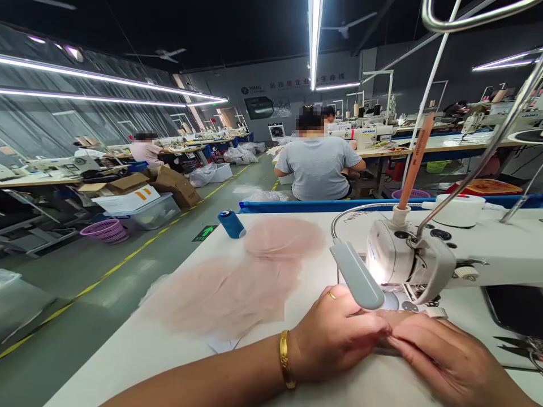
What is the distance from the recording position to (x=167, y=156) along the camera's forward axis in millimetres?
3169

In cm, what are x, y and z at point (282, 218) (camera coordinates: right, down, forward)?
(3.1, 5.6, 48.6)

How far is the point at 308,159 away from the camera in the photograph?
94.9cm

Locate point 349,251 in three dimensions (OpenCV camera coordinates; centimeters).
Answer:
(8.6, 7.1, 18.2)

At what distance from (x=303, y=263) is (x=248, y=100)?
7185 millimetres

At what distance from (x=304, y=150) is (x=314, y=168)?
0.140 m

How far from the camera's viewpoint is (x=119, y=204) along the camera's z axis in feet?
6.397

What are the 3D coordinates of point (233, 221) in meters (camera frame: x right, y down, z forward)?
(-0.100, 0.064, 0.506)

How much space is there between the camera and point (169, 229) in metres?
2.129

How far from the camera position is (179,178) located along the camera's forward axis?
7.998 feet

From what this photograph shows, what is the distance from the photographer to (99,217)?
238.9 cm

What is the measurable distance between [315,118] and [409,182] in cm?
108.8

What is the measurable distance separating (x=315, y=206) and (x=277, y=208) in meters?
0.155

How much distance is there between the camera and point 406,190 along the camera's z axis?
146 millimetres

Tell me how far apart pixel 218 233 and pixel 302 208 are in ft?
1.050

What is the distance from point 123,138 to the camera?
4871mm

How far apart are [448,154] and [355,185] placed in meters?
0.916

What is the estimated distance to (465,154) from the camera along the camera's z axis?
134.1cm
